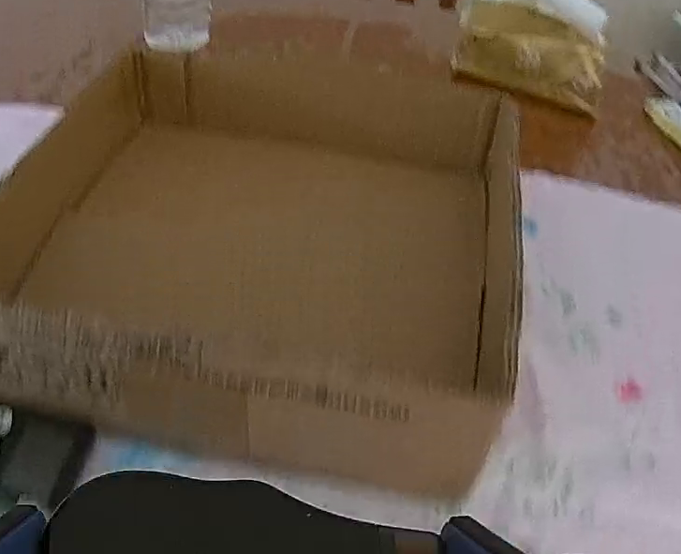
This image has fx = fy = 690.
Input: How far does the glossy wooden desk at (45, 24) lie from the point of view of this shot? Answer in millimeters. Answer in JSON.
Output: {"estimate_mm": 632}
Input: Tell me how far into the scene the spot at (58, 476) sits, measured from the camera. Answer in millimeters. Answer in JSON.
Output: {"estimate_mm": 278}
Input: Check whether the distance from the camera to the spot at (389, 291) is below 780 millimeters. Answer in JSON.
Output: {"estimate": true}
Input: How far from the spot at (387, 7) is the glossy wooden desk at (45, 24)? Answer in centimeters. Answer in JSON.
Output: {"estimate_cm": 35.1}
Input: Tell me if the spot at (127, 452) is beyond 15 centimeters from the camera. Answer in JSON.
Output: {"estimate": true}
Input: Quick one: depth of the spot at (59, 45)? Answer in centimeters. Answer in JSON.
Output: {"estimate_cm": 59.5}
